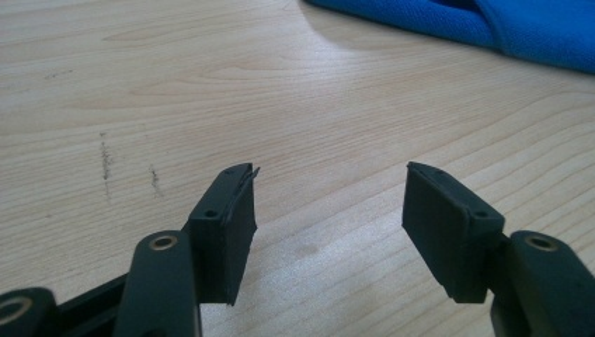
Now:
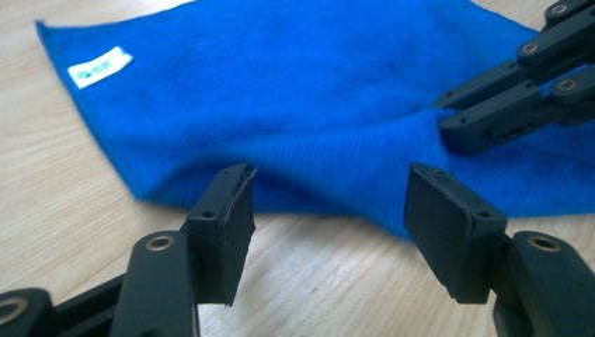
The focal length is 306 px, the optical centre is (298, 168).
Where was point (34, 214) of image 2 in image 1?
[312, 119]
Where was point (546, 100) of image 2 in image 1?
out of view
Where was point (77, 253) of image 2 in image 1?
[351, 157]
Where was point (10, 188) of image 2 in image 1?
[291, 96]
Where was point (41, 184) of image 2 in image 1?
[313, 99]
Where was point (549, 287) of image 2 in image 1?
on the gripper
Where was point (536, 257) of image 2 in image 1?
on the gripper
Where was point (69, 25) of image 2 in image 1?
out of view
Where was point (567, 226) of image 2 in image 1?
out of view
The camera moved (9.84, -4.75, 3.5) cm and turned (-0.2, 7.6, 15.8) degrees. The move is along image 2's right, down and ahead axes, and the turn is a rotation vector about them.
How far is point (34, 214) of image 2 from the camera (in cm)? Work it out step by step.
Same point in image 1: (312, 119)
Lens distortion: small
With the camera's turn undone = (312, 119) rotated by (0.2, -7.6, -15.8) degrees = (258, 121)
Disparity in x = 258 - 34 = 224 px
Pixels from centre = 258 - 298 = -40 px
Depth = (focal length · move right - pixels from centre · move ahead) / disparity = (306 · 9.84 - (-40) · 3.5) / 224 = (3011.04 - (-140)) / 224 = 3151.04 / 224 = 14.1 cm
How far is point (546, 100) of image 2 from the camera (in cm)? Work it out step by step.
Same point in image 1: out of view, so can't triangulate
Estimated depth ≈ 12.0 cm
